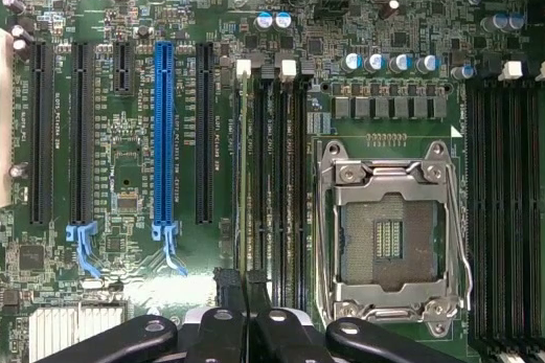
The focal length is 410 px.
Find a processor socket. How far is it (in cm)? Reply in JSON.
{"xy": [390, 255], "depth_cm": 21.2}
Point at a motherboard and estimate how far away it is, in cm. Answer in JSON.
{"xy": [178, 127], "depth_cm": 21.1}
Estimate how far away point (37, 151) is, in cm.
20.1
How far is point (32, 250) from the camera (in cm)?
20.5
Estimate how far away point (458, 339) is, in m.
0.215
